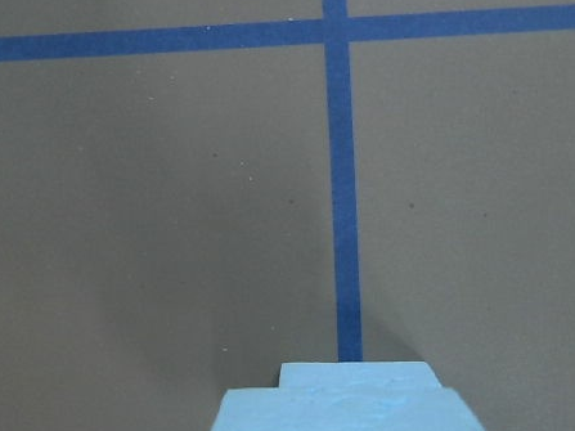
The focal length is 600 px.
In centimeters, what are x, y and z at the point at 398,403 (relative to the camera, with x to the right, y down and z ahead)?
(3.0, 5.1, 16.3)

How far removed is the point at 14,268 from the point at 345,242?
0.443ft

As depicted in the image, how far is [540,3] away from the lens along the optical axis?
0.234 metres

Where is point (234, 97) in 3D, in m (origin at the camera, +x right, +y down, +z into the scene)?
(-0.021, -0.048, 0.240)

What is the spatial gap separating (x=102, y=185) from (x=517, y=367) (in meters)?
0.184

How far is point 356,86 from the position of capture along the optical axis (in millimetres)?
238

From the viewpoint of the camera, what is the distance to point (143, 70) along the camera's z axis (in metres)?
0.241

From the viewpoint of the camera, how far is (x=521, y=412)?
241 mm

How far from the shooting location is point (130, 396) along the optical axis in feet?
0.812

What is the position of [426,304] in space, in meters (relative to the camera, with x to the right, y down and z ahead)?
(0.056, 0.036, 0.241)

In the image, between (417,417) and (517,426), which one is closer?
(417,417)

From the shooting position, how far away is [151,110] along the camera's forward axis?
0.794 ft

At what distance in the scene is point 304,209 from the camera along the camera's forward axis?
24.1 cm

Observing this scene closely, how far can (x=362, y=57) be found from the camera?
0.238 metres

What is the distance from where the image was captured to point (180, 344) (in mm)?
246

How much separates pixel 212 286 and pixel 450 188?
0.104 meters

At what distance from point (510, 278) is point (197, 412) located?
138 millimetres

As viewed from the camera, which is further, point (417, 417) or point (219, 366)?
point (219, 366)

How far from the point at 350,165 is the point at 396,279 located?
0.050 metres
